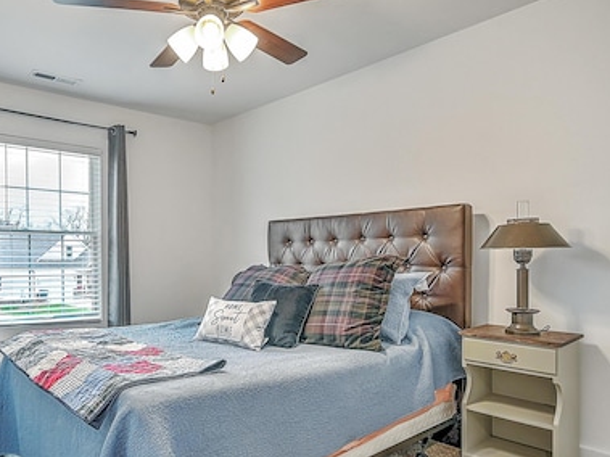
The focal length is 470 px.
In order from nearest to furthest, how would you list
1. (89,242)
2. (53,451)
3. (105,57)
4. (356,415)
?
(53,451), (356,415), (105,57), (89,242)

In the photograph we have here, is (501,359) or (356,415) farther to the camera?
(501,359)

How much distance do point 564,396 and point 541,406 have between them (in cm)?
28

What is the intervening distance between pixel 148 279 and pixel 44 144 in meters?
1.53

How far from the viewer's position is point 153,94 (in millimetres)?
3993

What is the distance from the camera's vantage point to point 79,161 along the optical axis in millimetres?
4055

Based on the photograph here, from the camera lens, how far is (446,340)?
113 inches

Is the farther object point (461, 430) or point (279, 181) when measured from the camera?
point (279, 181)

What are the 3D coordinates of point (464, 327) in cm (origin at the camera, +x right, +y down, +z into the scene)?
(94, 61, 302)

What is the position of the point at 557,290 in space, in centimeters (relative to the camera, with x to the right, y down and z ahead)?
(135, 35, 283)

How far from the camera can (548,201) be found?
289 cm

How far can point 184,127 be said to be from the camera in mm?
4834

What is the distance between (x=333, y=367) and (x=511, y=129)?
1822mm

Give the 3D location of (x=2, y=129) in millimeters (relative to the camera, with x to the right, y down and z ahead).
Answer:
(-2443, -804, 3557)

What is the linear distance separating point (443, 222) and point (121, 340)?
205cm

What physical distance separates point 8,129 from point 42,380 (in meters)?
2.65

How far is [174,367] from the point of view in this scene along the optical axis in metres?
1.84

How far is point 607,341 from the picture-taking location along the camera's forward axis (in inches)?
106

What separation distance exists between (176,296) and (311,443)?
3041mm

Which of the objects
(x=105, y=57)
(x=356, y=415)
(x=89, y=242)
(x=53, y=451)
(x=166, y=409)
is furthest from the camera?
(x=89, y=242)

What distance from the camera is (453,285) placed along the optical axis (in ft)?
9.97

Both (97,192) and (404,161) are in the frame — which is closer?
(404,161)

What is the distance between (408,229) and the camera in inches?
129
